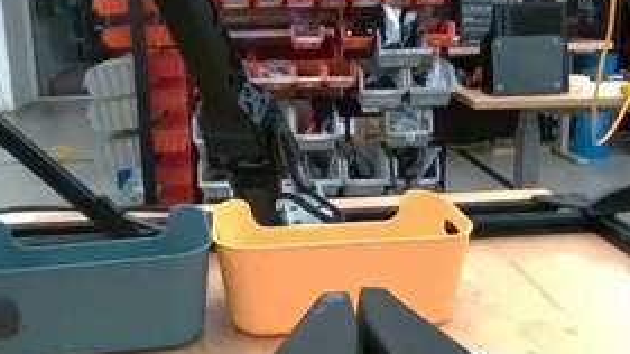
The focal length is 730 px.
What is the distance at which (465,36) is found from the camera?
2.813 meters

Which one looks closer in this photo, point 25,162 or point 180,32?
point 180,32

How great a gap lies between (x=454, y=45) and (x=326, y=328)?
259.0 centimetres

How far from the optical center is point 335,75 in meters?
2.448

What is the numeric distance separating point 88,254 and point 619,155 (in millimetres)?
3826

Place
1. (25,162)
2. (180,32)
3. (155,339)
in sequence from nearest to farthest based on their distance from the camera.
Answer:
1. (155,339)
2. (180,32)
3. (25,162)

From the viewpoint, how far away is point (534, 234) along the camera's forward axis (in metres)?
0.799

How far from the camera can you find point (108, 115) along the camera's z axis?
2.983 metres

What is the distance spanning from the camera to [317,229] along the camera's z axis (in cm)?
66.9

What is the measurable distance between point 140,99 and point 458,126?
1.237m

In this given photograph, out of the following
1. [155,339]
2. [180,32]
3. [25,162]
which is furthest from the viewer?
[25,162]

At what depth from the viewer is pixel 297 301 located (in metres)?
0.554

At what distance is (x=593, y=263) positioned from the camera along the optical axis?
0.708m

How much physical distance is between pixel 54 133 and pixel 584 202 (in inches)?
169.93

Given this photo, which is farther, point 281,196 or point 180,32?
point 281,196

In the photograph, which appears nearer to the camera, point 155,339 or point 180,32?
point 155,339

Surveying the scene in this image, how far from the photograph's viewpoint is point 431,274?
0.557 metres

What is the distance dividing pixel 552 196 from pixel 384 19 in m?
1.633

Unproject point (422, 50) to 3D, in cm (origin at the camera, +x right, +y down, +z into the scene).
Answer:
(34.3, -40.7, 237.8)

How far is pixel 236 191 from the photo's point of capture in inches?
30.08

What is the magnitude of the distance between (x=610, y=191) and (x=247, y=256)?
0.462m

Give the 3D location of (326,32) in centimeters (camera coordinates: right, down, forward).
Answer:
(3.3, -47.8, 243.4)

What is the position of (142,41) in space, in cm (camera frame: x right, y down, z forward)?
(-66.9, -52.1, 278.6)
